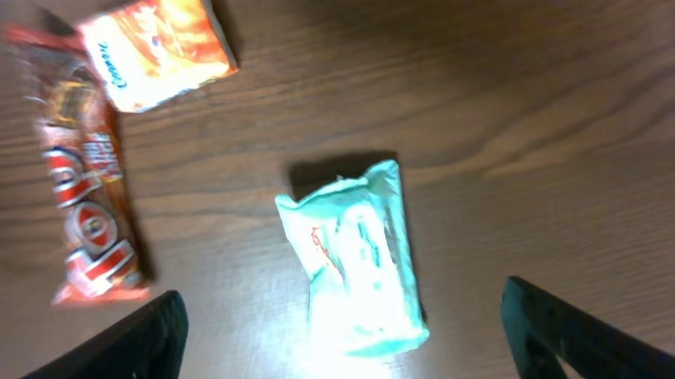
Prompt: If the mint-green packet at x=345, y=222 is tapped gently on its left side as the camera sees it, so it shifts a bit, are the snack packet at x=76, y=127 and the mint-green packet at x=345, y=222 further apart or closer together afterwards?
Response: further apart

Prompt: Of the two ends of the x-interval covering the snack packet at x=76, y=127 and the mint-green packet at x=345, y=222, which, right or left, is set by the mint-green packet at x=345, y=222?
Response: right

